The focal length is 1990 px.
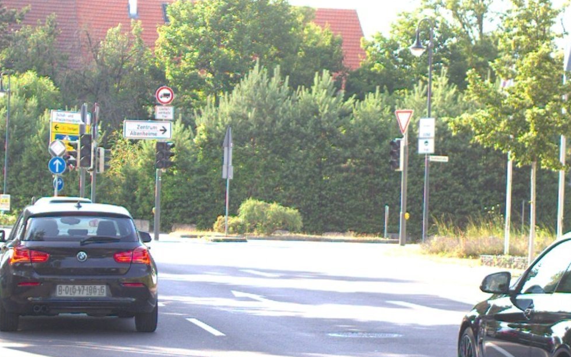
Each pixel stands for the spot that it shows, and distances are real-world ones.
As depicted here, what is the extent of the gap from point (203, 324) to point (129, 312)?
2860 mm

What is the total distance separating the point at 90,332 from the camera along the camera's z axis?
21.9 metres

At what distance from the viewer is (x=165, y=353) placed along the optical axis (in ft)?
63.4

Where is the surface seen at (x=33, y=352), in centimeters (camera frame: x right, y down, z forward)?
(-243, 167, 1906)

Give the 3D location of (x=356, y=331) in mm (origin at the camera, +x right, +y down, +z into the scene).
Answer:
(818, 1756, 23018)

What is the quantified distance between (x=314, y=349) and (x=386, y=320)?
5.16m

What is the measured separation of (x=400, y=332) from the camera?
22984mm

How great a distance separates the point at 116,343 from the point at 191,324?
367 centimetres

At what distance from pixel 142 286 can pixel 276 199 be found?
2118 inches

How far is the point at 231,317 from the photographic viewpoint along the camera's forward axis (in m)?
25.2

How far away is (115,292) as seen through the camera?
21061 mm

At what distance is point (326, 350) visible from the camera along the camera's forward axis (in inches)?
787

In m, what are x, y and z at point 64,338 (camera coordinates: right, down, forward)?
(-2.34, 1.68, 20.93)

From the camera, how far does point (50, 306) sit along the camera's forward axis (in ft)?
69.5

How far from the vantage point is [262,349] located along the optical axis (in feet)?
66.5

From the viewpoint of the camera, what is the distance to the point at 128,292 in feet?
68.2
